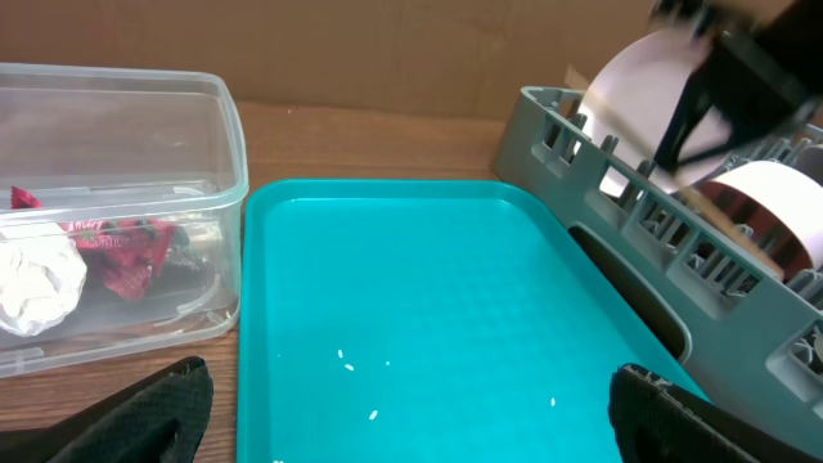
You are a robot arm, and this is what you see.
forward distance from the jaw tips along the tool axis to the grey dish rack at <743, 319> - 15.4cm
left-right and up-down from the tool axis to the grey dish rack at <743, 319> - right by 22.4cm, down by 10.3cm
